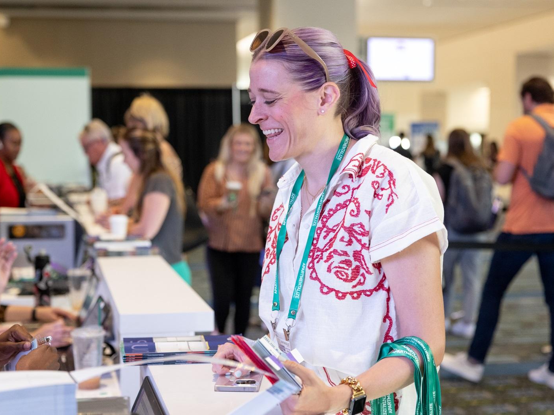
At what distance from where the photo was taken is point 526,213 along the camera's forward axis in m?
3.98

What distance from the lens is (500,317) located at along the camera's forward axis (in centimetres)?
571

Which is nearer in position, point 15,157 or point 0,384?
point 0,384

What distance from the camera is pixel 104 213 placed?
14.1ft

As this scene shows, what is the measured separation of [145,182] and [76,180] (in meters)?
5.03

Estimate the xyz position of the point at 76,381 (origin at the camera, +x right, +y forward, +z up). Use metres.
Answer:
(-0.24, 0.81, -0.21)

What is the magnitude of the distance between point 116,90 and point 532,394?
1010cm

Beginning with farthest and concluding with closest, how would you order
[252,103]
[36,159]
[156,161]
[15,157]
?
1. [36,159]
2. [15,157]
3. [156,161]
4. [252,103]

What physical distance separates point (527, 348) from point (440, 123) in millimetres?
14445

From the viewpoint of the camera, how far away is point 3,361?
4.23 ft

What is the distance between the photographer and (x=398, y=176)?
1159 mm

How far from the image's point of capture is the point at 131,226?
3648 mm

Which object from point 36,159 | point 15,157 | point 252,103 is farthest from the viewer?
point 36,159

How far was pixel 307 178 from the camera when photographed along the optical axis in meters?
1.33

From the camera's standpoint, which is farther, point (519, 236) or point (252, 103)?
point (519, 236)

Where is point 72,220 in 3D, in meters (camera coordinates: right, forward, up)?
(-1.17, 3.88, -0.07)

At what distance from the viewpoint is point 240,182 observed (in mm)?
4283

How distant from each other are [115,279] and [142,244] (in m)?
0.61

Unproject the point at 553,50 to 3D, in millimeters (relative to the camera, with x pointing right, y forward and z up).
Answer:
(5199, 13096, 2968)

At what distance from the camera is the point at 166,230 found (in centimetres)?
361

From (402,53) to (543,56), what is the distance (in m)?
10.4

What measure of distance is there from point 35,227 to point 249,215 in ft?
4.15

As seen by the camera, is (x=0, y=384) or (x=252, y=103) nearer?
(x=0, y=384)
